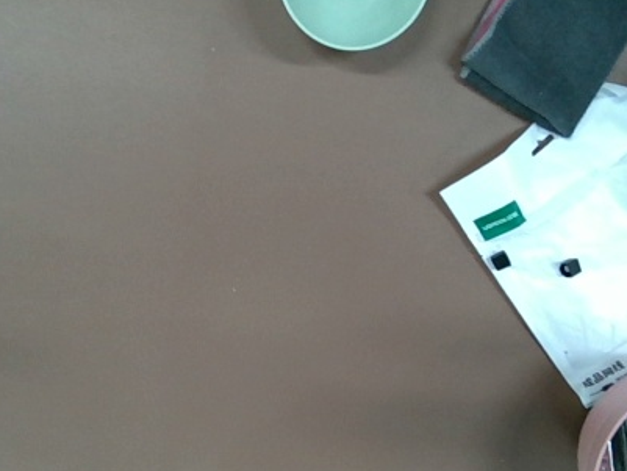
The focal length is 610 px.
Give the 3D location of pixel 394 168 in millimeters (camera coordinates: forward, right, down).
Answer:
(559, 72, -59)

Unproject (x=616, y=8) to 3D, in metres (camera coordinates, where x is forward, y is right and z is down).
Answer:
(0.544, 0.254, -0.189)

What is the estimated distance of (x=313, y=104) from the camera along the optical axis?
0.546 metres

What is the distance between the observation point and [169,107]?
1.764 feet

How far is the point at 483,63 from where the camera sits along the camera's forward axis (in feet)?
1.763

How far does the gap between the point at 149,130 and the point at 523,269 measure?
1.195ft

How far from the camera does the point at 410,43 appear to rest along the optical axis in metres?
0.546

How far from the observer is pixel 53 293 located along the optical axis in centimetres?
55.1

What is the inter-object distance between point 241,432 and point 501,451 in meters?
0.262

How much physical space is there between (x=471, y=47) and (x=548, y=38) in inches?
2.50

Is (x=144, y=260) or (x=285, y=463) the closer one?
(x=144, y=260)

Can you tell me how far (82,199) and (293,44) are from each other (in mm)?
233

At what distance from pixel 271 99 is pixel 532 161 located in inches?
9.41

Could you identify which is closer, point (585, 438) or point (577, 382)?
point (585, 438)

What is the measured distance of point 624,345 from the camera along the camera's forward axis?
591 mm

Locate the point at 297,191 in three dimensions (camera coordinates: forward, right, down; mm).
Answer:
(555, -15, -39)

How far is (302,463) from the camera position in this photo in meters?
0.591

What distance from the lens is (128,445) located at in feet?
1.890

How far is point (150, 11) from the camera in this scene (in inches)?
20.72

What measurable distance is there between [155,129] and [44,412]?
0.296 m
